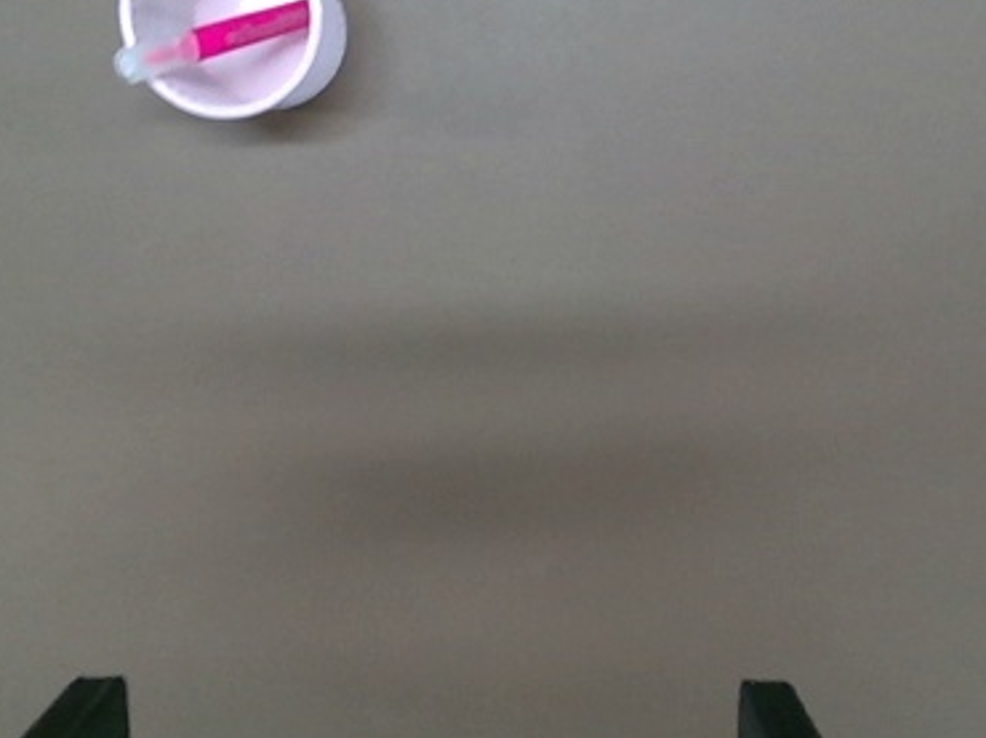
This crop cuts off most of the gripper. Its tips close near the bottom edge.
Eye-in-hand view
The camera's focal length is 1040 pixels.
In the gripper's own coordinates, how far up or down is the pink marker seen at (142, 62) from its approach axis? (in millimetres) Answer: You'd move 145 mm up.
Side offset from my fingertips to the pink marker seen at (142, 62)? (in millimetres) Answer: About 147 mm to the left, I think.
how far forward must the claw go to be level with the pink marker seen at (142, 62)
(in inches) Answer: 11.6 in or so.
